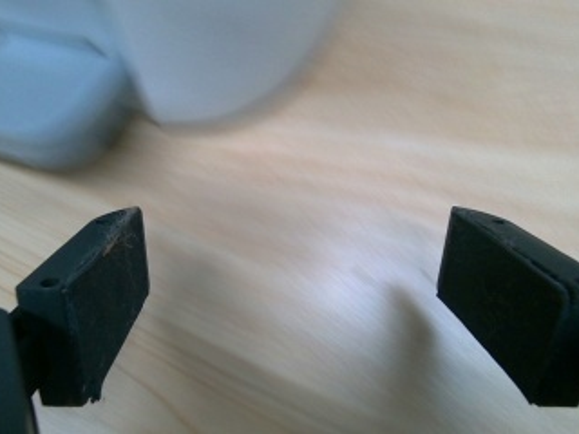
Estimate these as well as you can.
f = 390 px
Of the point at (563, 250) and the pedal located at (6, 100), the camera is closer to the pedal located at (6, 100).
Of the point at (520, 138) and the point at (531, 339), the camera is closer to the point at (531, 339).
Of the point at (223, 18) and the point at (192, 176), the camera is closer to the point at (223, 18).
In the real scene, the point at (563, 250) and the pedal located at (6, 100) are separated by 7 inches, point to point.
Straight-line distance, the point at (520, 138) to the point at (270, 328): 4 inches.
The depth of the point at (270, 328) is 4 inches.
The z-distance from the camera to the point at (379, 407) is 4 inches.
